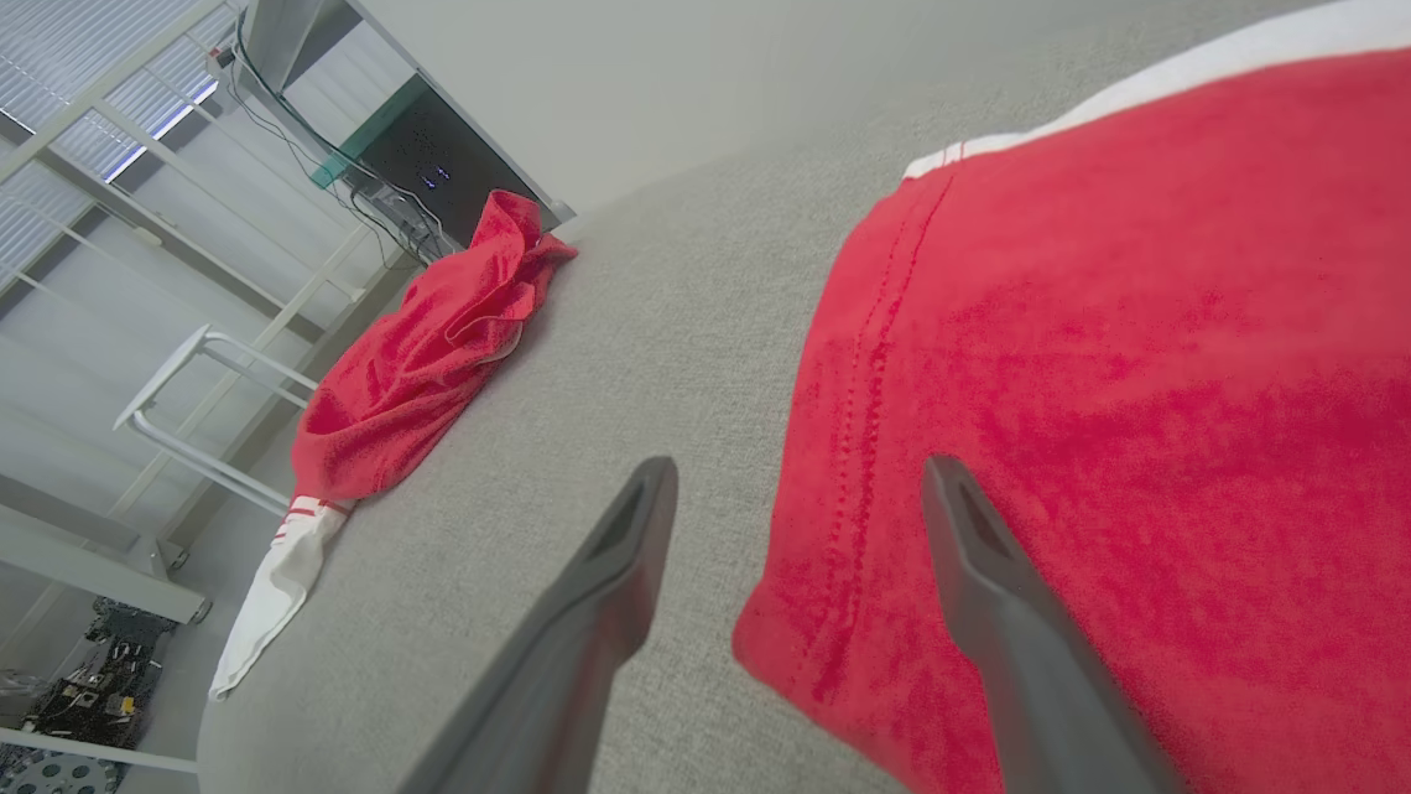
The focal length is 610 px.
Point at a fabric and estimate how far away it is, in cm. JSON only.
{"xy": [649, 370], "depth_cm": 24.4}
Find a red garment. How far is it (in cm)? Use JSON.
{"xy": [407, 377], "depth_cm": 31.9}
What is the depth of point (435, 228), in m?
1.857
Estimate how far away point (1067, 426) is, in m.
0.091
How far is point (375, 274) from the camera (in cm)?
242.1
